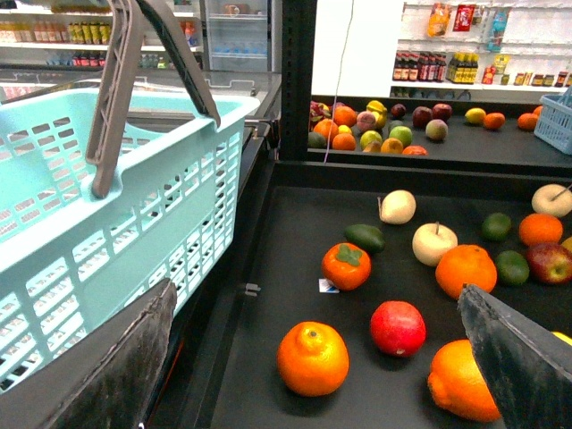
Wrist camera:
how far forward must the claw go to be level with the grey basket handle at pixel <120, 71>
Reply in plain English. Estimated 14.6cm.
can u tell if the grey basket handle at pixel <120, 71> is left or right of gripper
Reply in plain English. From what I can see, left.
